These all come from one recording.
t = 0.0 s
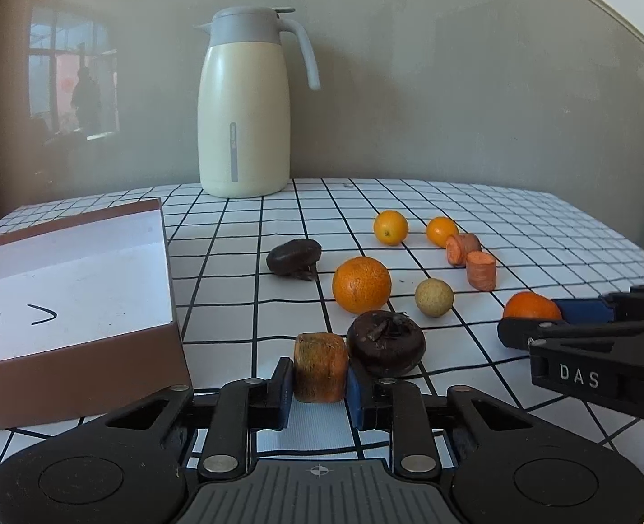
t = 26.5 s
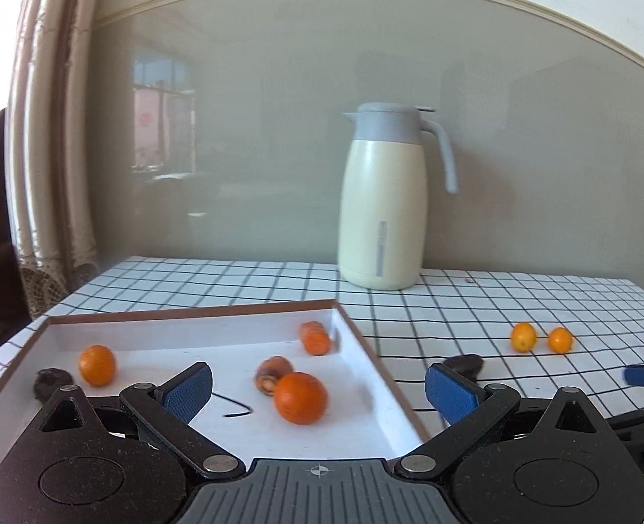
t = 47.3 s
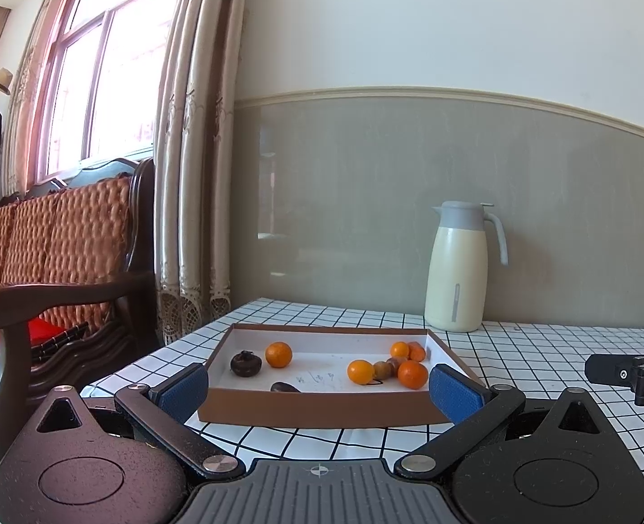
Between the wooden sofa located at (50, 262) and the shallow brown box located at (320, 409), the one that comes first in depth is the shallow brown box.
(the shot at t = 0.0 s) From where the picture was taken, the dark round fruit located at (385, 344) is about 6.5 inches away.
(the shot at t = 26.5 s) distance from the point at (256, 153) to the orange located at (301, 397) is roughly 18.3 inches
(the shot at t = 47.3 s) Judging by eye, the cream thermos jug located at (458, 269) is 25.5 inches from the camera.
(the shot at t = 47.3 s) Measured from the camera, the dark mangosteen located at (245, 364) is 17.2 inches away.
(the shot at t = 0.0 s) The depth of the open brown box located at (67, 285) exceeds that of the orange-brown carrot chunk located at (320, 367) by 4.0 inches.
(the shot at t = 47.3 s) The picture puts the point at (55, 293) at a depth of 21.2 inches.
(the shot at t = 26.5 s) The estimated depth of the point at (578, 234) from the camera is 22.3 inches.
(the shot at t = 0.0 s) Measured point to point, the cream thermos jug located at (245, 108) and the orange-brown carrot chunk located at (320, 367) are 14.4 inches apart.
